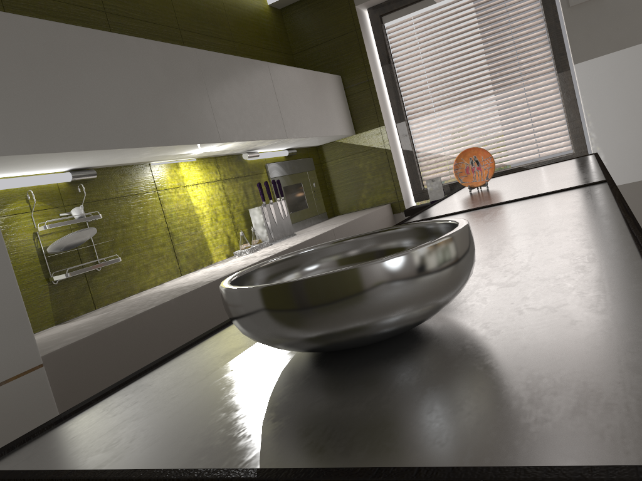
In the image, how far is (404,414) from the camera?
1.41ft

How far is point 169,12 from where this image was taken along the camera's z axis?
115 inches

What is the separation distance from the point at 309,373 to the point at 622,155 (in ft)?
10.8

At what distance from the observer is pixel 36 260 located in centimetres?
196

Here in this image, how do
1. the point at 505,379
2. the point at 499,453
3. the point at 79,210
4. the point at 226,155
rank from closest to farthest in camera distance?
the point at 499,453
the point at 505,379
the point at 79,210
the point at 226,155

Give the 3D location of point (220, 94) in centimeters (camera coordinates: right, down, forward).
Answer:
(-47, -68, 258)

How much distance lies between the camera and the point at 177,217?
2.66 meters

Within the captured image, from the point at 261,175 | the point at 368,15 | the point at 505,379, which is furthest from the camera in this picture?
the point at 368,15

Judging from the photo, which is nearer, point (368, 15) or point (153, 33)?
point (153, 33)

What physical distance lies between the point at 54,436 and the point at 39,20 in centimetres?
159

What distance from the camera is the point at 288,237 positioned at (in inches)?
127

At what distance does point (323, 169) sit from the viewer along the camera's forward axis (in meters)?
4.21

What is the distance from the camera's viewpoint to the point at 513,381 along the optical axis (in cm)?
44

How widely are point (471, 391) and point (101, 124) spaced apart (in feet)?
5.85

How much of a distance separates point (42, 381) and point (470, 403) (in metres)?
1.29

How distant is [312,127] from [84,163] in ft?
5.29

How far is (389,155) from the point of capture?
398cm

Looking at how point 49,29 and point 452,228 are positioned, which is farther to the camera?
point 49,29

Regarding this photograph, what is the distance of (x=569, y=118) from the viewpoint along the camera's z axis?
3.59m

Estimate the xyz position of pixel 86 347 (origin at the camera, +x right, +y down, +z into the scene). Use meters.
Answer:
(-0.65, 0.30, 1.53)

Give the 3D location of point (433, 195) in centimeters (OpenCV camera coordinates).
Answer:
(79, -31, 389)

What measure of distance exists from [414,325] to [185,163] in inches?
93.6

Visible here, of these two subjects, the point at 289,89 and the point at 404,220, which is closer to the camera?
the point at 404,220
